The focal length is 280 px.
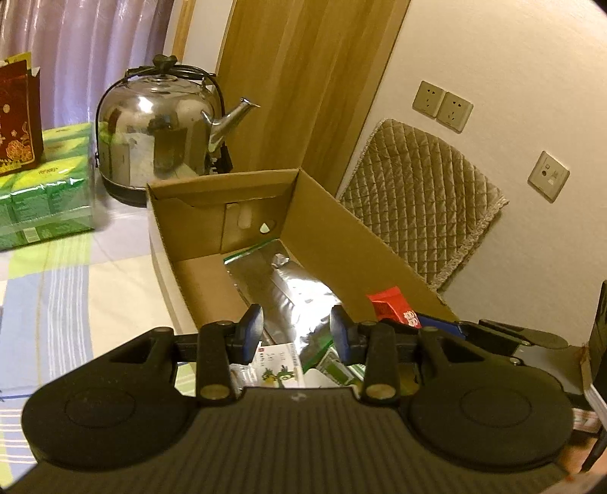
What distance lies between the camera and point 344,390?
6.2cm

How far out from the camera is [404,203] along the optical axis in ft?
2.348

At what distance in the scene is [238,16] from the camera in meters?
0.433

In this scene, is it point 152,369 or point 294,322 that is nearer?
point 152,369

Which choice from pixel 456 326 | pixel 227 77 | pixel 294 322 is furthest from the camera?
pixel 227 77

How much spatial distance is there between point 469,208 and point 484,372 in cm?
62.7

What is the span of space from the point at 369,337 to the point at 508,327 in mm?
172

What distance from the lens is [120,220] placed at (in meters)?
0.395

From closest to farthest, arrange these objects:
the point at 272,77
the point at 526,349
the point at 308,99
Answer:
the point at 526,349
the point at 272,77
the point at 308,99

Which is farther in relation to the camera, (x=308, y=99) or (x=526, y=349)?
(x=308, y=99)

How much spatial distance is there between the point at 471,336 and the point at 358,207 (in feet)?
2.219

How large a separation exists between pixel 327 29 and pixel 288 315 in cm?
65.5

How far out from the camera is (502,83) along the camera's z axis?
474 mm

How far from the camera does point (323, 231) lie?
38.1 centimetres

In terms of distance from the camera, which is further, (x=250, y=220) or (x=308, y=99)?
(x=308, y=99)

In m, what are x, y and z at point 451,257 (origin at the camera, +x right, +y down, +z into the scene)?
(0.367, 0.035, 0.610)

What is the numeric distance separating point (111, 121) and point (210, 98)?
0.175 metres

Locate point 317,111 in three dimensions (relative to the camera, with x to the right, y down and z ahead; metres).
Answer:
(0.051, -0.359, 0.717)

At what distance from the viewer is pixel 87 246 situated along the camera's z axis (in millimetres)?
334

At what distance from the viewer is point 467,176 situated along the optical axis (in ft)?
1.865

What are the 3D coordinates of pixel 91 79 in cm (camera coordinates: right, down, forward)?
(-93.6, -73.6, 86.2)

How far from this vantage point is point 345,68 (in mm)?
661

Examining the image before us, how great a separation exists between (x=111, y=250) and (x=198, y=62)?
20.96 inches
